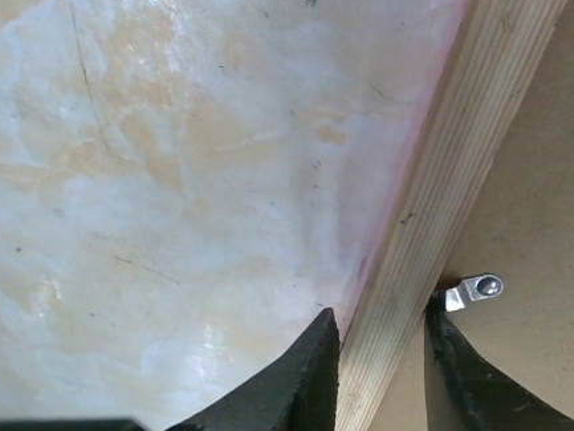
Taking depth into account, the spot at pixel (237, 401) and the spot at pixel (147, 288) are 9.5 centimetres apart.
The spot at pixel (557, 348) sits 14.8 centimetres from the camera.
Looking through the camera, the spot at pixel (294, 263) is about 15.8 centimetres away.
